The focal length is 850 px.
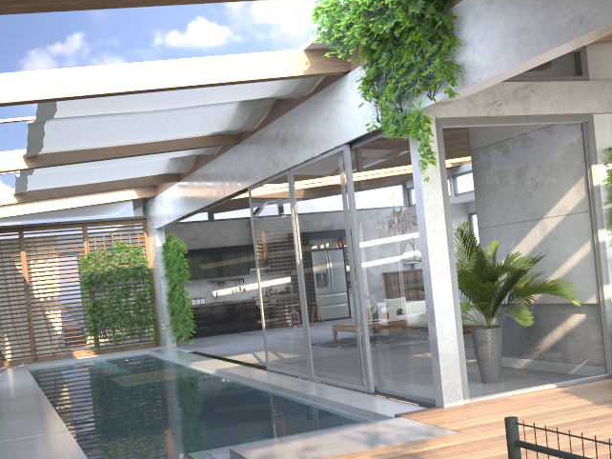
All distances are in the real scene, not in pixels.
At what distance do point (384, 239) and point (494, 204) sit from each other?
4.07 ft

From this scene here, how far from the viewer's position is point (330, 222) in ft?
32.2

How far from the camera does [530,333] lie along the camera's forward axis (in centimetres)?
806

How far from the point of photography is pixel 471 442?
6048 millimetres

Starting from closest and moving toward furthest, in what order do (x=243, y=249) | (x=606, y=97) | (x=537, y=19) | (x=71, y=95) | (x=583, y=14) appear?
(x=583, y=14), (x=537, y=19), (x=71, y=95), (x=606, y=97), (x=243, y=249)

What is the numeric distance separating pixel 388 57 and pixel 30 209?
1244 cm

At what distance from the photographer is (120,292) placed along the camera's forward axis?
19777 millimetres

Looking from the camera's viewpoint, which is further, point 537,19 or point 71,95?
point 71,95

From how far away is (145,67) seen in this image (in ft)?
27.0

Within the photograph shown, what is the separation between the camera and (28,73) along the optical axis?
25.7ft

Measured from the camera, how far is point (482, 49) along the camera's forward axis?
6639mm

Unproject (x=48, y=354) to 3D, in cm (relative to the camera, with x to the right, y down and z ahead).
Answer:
(-603, 294, 1982)

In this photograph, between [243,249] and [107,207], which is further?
[243,249]

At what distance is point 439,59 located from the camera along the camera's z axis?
701 centimetres

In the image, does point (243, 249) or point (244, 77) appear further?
point (243, 249)

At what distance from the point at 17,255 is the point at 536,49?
15.7 metres

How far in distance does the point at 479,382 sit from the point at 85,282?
13.4 m

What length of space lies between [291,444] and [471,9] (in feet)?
12.3

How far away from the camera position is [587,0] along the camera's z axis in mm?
5490

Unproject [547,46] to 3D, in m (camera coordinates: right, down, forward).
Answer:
(1.67, -1.27, 5.90)

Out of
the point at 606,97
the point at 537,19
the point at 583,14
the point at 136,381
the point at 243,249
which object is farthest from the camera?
the point at 243,249

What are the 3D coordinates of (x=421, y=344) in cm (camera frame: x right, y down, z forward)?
(112, 111, 811)

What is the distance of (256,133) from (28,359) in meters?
10.0
